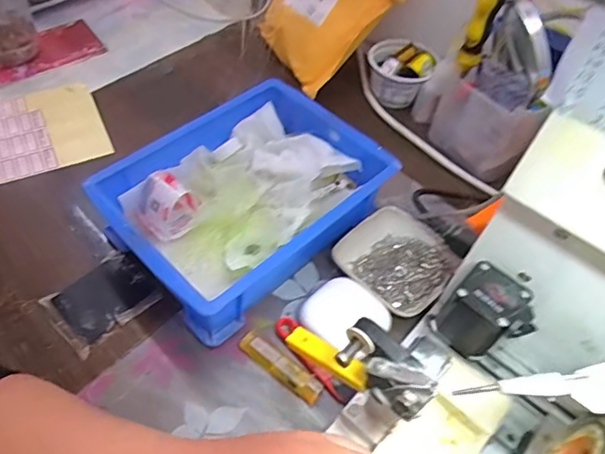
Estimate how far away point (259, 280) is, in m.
0.443
